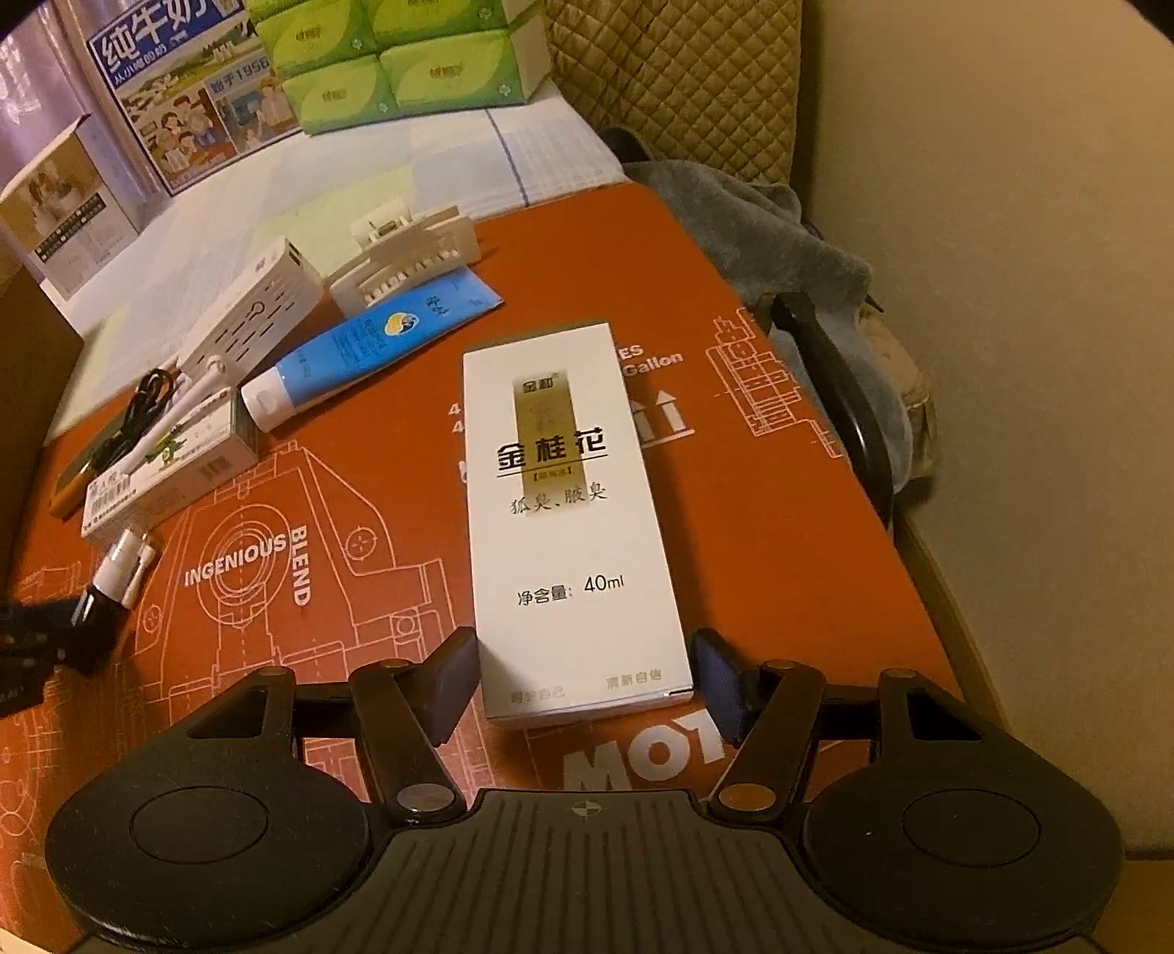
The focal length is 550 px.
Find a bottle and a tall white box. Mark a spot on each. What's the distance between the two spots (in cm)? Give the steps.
Bottle: at (118, 579), depth ~ 20.8 cm
Tall white box: at (573, 514), depth ~ 15.4 cm
Gap in the image plane ~ 24.3 cm
Depth gap = 20.8 - 15.4 = 5.4 cm
Straight-line distance = sqrt(gap in the image plane**2 + depth gap**2) = sqrt(24.3**2 + 5.4**2) = 24.9 cm
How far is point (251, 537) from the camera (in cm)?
22.8
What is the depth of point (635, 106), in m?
0.588
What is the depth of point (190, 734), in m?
0.060
